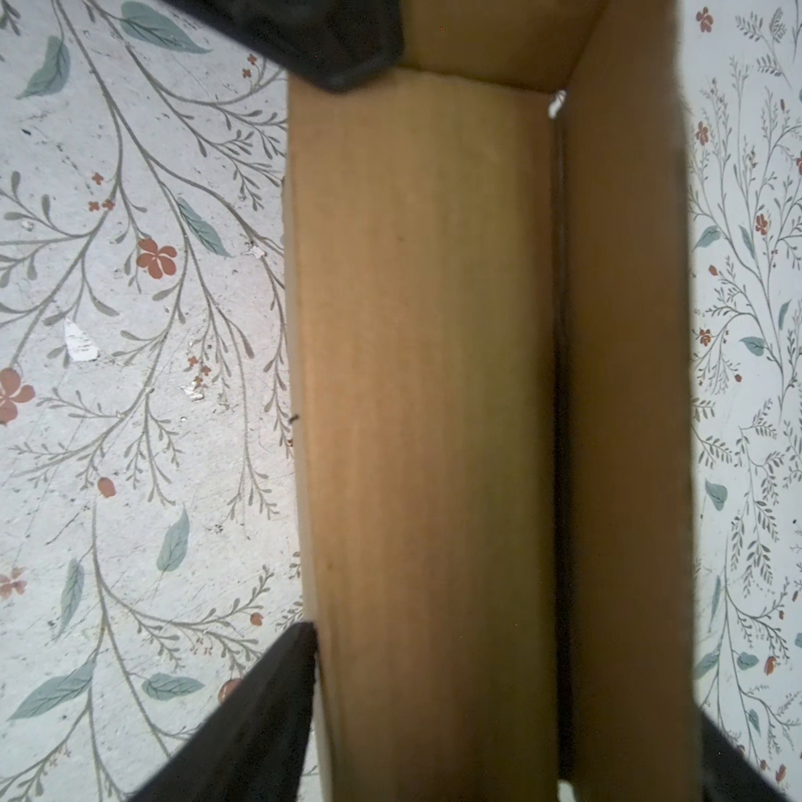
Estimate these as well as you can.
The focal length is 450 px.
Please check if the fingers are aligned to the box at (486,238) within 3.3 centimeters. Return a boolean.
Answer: false
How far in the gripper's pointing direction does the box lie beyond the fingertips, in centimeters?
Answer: 2.2
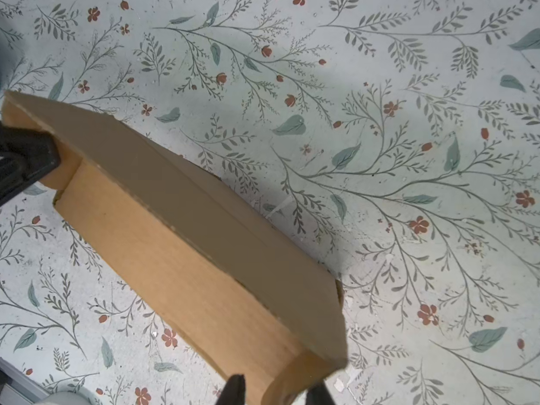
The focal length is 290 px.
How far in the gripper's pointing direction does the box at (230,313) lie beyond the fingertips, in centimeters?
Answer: 3.9
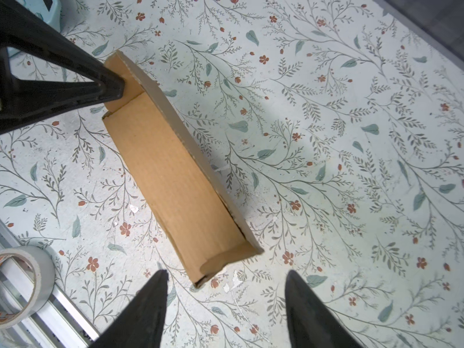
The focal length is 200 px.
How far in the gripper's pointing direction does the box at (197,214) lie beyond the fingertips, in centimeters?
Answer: 6.0
